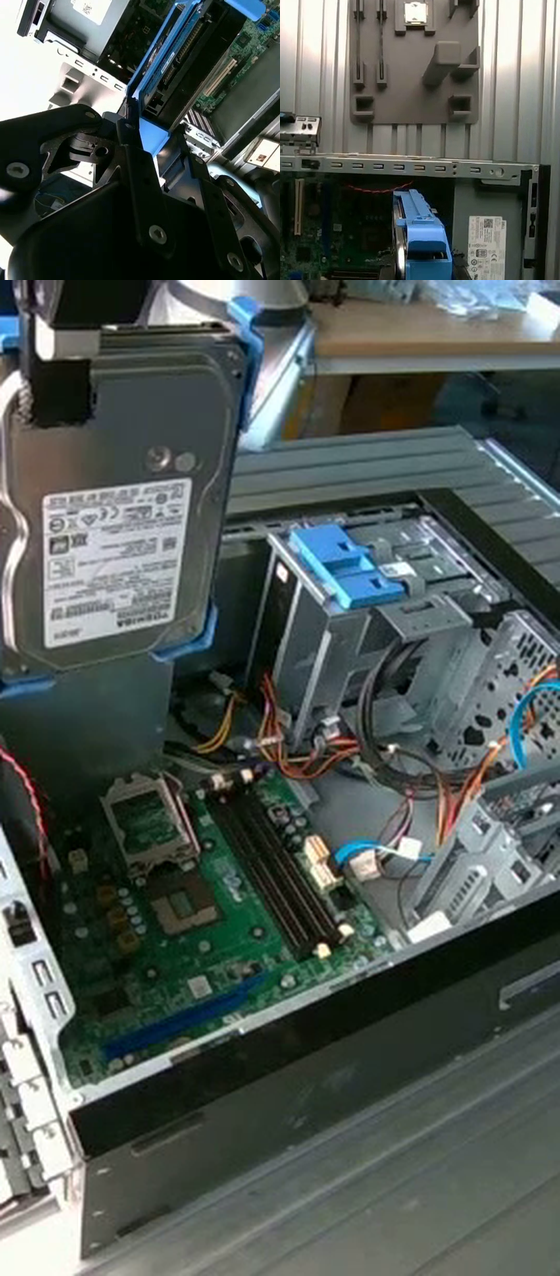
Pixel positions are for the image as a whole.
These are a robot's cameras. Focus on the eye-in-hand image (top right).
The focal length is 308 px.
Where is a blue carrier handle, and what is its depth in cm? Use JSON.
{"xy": [423, 264], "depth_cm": 13.4}
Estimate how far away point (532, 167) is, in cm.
33.5
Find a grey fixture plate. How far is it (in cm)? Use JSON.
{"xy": [412, 50], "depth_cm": 49.2}
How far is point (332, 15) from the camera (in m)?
0.496
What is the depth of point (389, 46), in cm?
49.1
